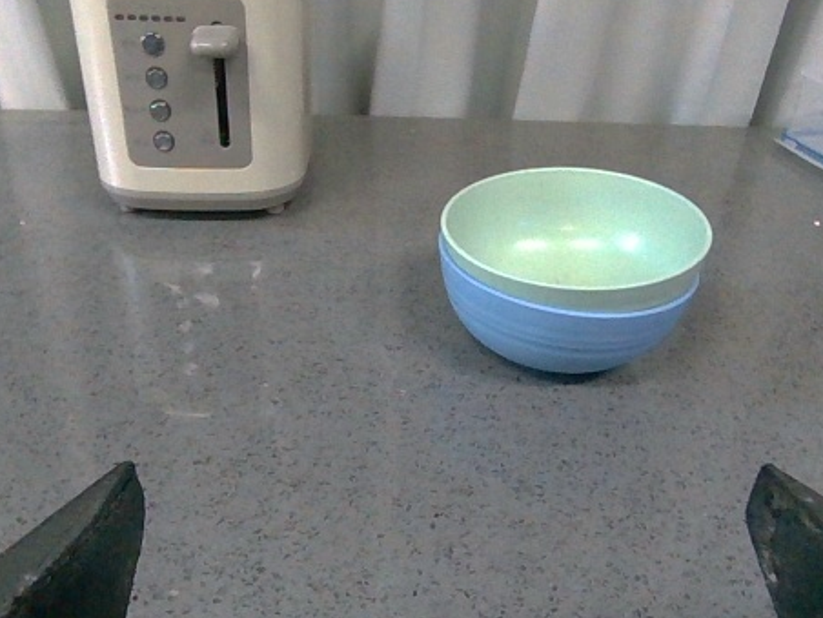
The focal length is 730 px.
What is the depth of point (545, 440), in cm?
33.5
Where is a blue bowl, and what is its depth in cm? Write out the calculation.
Position in the image: (539, 336)
Edges: (450, 298), (668, 334)
Apparent size = √((668 − 450)² + (334 − 298)²) = 221 px
Actual size ≈ 10.9 cm
Depth = focal length × actual size ÷ apparent size = 730 × 10.9 ÷ 221 = 36.0 cm
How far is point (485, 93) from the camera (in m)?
0.779
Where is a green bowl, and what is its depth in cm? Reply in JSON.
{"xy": [583, 239], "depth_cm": 44.3}
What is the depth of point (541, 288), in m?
0.334
